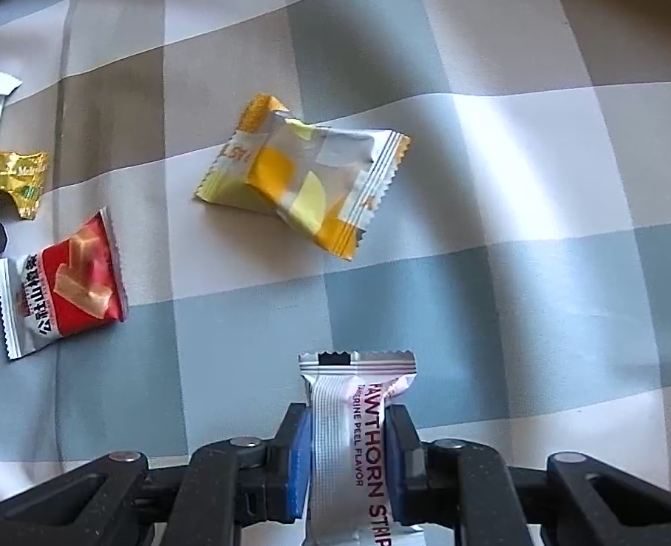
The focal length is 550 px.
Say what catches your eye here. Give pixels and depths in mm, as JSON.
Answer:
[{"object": "hawthorn strip", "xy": [350, 459], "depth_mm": 132}]

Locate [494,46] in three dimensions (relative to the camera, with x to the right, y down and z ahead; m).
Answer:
(0.070, -0.101, 0.223)

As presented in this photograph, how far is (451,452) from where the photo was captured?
0.311 ft

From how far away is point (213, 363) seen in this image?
0.217m

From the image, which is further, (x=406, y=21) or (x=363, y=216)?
(x=406, y=21)

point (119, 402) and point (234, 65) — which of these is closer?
point (119, 402)

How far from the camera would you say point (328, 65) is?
0.231 m

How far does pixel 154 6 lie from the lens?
259mm

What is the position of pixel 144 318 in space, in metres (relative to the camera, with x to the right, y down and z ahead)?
(-0.082, 0.019, 0.225)

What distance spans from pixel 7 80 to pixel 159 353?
189 millimetres

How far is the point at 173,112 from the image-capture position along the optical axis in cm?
24.3

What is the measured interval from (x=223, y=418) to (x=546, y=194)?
0.156 meters

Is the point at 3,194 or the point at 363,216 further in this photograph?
the point at 3,194

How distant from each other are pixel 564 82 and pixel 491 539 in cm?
20.8

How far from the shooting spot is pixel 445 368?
7.86 inches

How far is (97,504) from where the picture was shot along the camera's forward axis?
0.235 feet

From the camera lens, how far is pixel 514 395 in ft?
0.631

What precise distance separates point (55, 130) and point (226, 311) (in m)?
0.140
